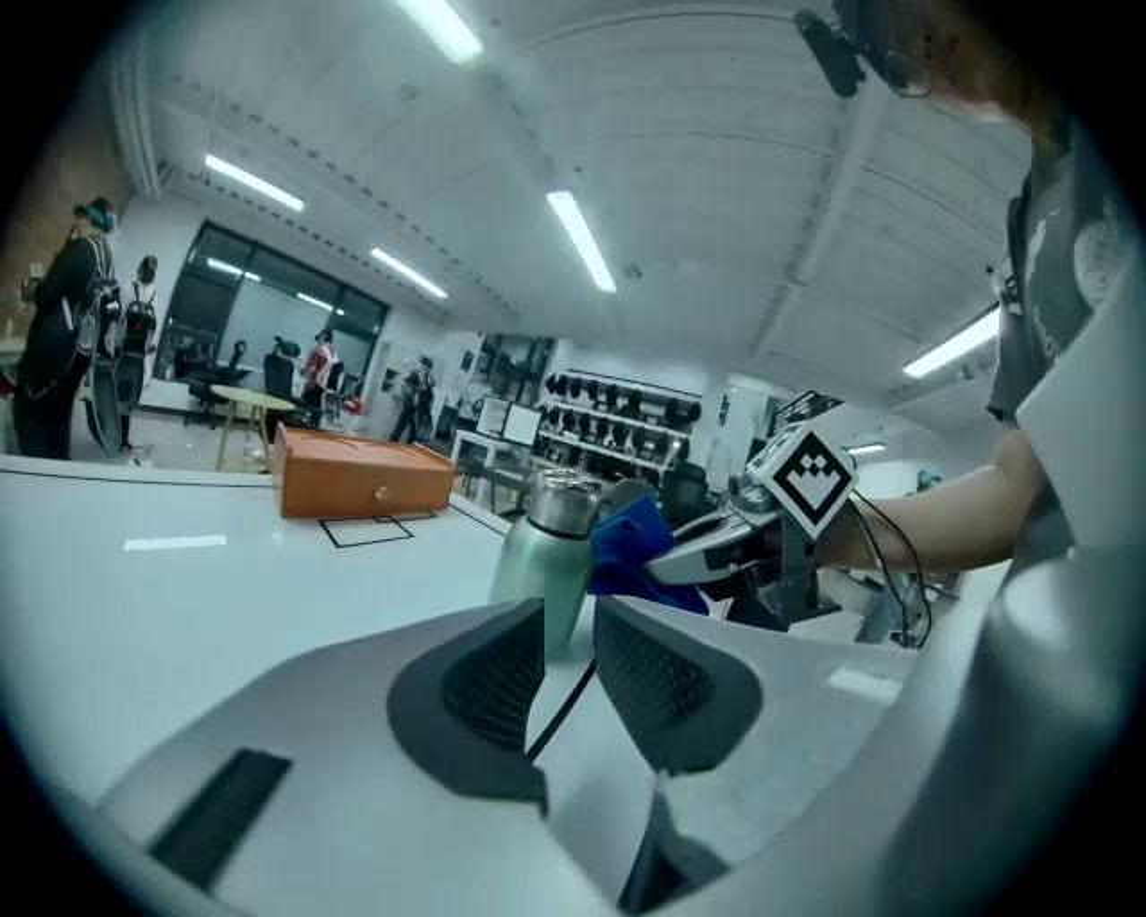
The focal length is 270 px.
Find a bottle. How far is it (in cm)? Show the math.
Position in the image: (547, 552)
Edges: (504, 547), (592, 572)
Size in the image = √((592 − 504)² + (572 − 547)²) = 91 px
True size ≈ 6.7 cm
Distance = focal length × true size ÷ size in the image = 270 × 6.7 ÷ 91 = 19.9 cm
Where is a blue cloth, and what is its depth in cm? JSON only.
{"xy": [634, 536], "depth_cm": 21.9}
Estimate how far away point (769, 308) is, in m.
2.173
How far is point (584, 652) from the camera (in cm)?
20.2
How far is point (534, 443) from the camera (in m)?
3.057
